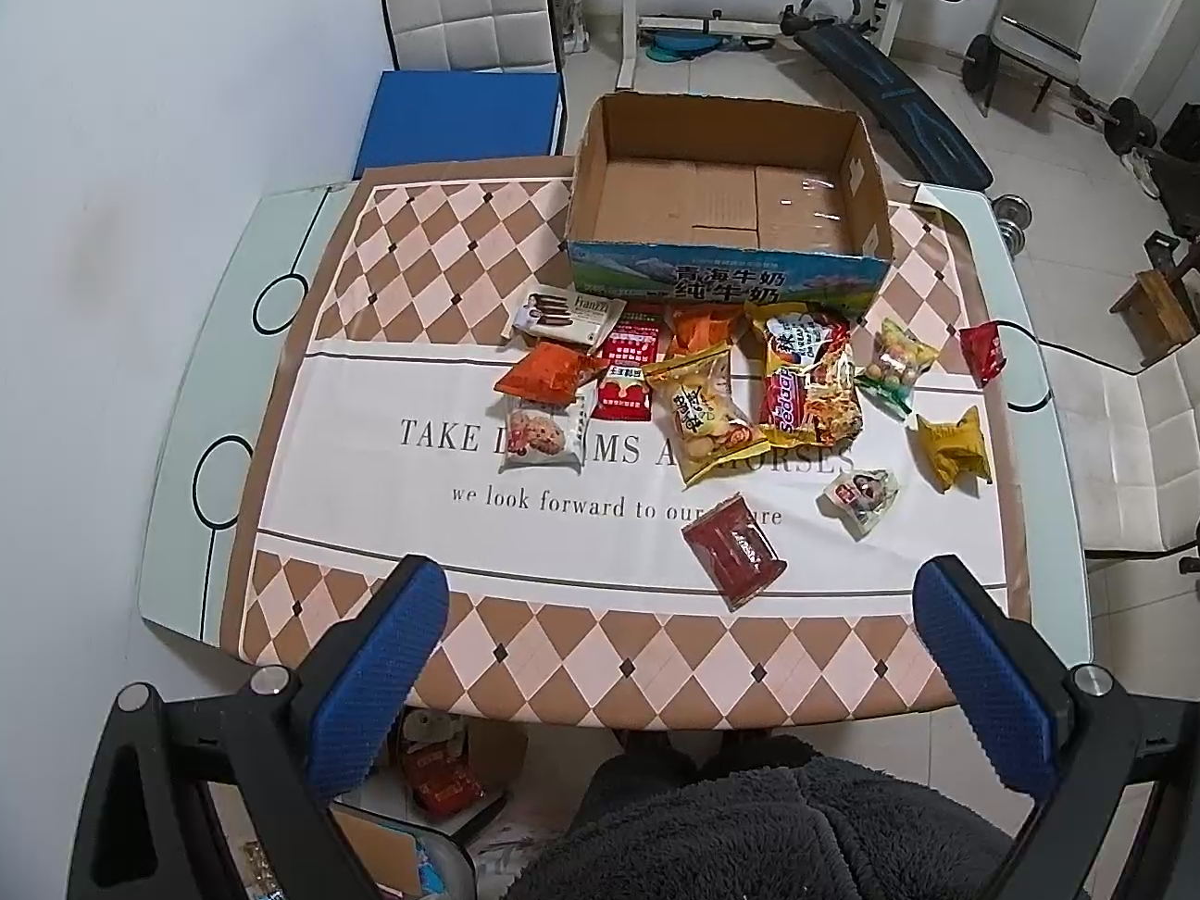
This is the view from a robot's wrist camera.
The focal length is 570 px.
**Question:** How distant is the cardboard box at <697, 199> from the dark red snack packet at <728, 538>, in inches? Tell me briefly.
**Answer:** It's about 17.1 inches.

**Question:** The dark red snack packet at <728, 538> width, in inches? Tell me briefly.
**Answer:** It's about 2.5 inches across.

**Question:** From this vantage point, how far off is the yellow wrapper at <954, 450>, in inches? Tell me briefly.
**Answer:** Looks like 21.6 inches.

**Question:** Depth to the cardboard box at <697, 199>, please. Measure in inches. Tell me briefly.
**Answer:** About 28.3 inches.

